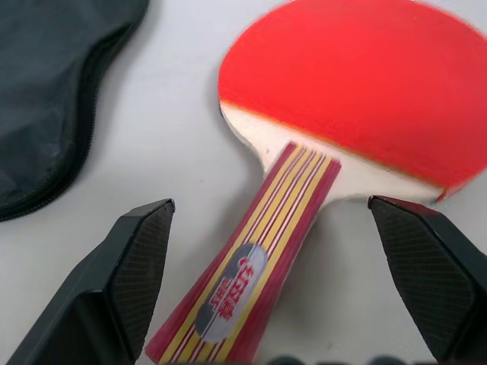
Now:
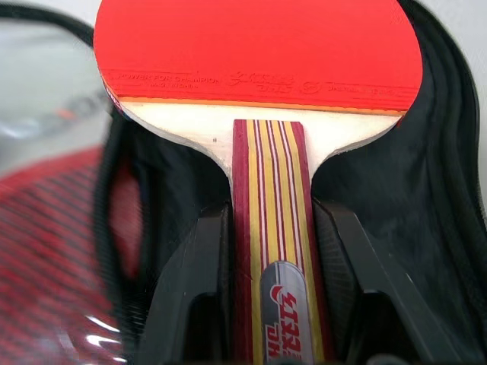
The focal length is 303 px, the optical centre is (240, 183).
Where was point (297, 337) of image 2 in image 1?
moved
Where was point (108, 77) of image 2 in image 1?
moved
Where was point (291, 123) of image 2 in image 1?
moved
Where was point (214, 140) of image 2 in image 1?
moved
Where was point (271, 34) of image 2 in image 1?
out of view
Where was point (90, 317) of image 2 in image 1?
out of view
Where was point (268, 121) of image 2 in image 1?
moved
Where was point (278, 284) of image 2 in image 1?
moved
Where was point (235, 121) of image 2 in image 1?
moved
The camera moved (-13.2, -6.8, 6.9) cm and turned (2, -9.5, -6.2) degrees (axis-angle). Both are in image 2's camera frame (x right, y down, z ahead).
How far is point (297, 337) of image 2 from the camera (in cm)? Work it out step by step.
In image 1: it moved, so can't triangulate
Depth by eye ≈ 6.9 cm
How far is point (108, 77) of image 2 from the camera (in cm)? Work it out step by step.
In image 1: it moved, so can't triangulate
Depth by eye ≈ 11.2 cm
